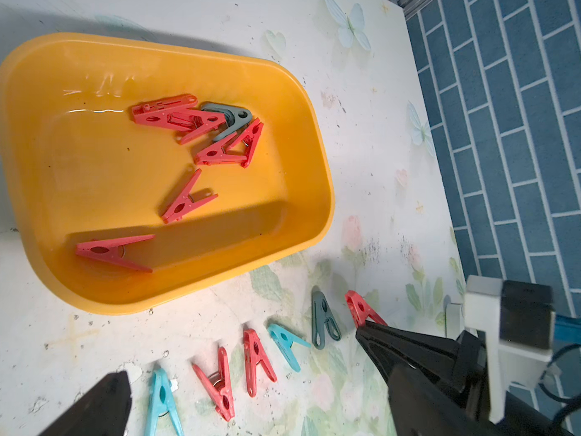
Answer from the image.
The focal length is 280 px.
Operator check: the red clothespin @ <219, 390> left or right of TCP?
left

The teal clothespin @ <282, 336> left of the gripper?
no

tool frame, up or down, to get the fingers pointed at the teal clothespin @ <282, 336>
down

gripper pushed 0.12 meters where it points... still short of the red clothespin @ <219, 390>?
no

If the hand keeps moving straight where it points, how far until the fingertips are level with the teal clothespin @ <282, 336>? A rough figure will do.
~14 centimeters

